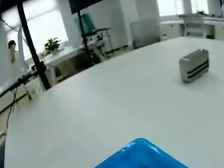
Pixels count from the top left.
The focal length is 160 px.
closest to cam between the spot at pixel <81, 167> and the spot at pixel <121, 35>?

The spot at pixel <81, 167>.

Compute the norm of the vector from the spot at pixel <78, 38> to the spot at pixel <157, 26>. No need to be exact. Don't use digits.

Two hundred thirty-four centimetres.

Distance of the spot at pixel <63, 32> from the lens? No need to be exact. Don't use digits.

Four hundred one centimetres.

Measure the spot at pixel <121, 35> to the spot at pixel <63, 32>, straight line. No need to be exact. Don't use digits.

One hundred sixty-four centimetres.

The spot at pixel <157, 26> or the spot at pixel <126, 158>, farther from camera?

The spot at pixel <157, 26>.

The spot at pixel <78, 38> — depth? No need to be exact. Don't use digits.

Four hundred twenty-one centimetres.

